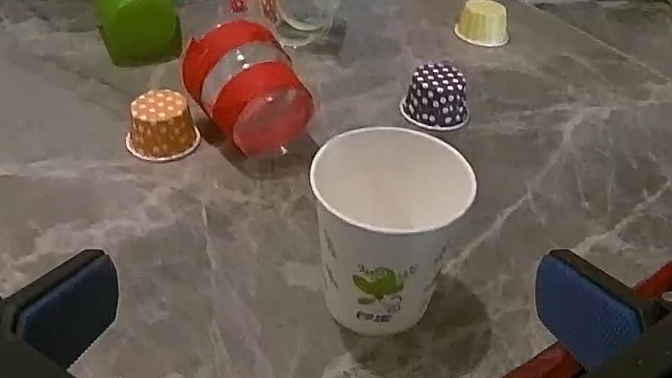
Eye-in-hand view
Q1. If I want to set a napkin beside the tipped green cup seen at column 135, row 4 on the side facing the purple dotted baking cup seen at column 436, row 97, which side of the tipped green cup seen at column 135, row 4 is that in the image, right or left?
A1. right

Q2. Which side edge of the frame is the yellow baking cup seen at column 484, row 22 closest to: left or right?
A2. right

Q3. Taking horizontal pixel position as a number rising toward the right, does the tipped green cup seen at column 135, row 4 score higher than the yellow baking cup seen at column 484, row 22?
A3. no

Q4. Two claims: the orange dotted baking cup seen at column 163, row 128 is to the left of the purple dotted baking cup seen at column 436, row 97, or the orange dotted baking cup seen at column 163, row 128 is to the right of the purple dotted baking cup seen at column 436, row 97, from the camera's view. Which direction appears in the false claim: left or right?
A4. right

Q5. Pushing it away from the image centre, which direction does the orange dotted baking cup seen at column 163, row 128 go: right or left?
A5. left

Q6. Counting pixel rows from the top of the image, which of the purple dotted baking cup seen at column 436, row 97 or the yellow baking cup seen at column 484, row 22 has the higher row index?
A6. the purple dotted baking cup

